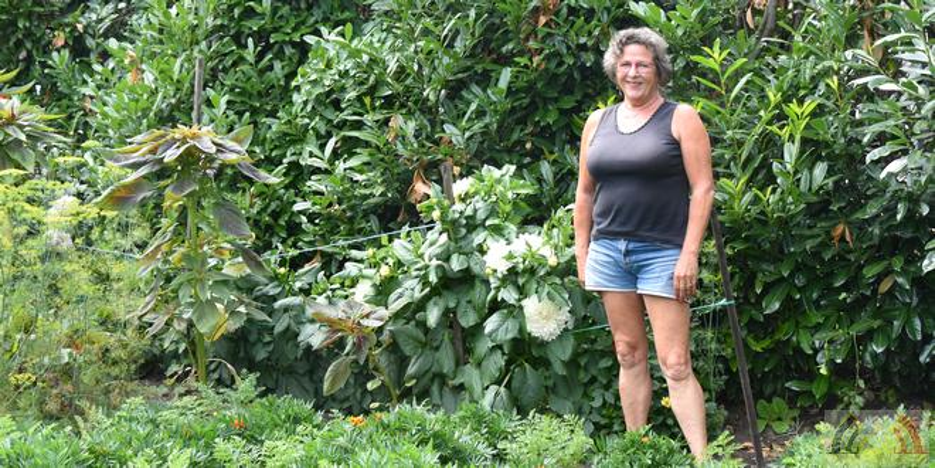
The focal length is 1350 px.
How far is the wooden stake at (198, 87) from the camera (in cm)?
676.6
